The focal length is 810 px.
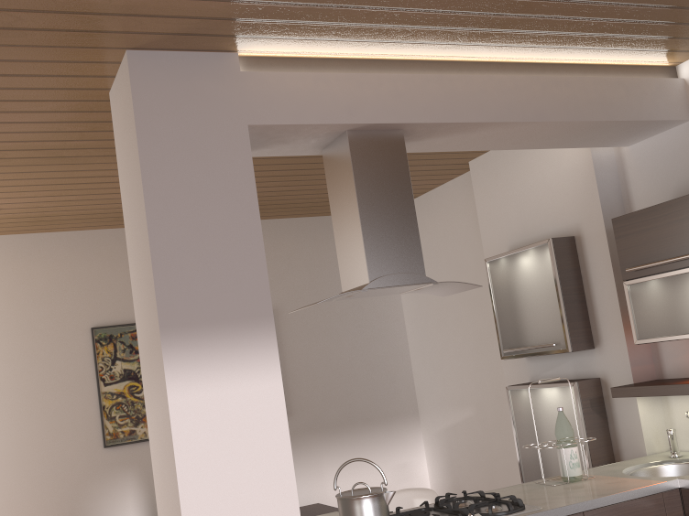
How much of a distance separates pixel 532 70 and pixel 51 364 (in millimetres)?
3535

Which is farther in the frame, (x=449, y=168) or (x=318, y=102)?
(x=449, y=168)

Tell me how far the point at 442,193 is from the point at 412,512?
9.87 ft

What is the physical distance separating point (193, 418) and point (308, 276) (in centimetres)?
350

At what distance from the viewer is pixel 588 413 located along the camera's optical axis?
4.18 metres

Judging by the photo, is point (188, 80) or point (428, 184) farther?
point (428, 184)

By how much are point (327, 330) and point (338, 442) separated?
0.83m

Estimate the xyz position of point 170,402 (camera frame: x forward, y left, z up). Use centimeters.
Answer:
(260, 56, -47)

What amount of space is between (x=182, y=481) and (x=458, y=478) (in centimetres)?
362

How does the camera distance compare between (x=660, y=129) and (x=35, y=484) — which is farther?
(x=35, y=484)

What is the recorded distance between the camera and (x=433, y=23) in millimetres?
2946

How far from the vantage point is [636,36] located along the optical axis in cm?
340

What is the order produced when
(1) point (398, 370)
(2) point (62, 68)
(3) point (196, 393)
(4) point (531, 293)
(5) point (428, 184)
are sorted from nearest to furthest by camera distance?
(3) point (196, 393)
(2) point (62, 68)
(4) point (531, 293)
(5) point (428, 184)
(1) point (398, 370)

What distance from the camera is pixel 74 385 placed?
526cm

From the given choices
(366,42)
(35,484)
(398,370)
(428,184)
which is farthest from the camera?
(398,370)

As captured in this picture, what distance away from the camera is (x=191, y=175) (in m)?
2.77

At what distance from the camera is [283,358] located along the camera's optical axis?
5891mm

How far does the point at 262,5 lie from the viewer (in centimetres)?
259

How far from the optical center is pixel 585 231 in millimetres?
4272

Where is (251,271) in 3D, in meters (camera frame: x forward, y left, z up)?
(2.80, 0.32, -0.05)

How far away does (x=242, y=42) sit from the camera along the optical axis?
2849mm

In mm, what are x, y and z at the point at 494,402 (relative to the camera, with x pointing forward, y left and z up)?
(5364, -982, -949)

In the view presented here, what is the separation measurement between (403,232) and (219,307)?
0.83m
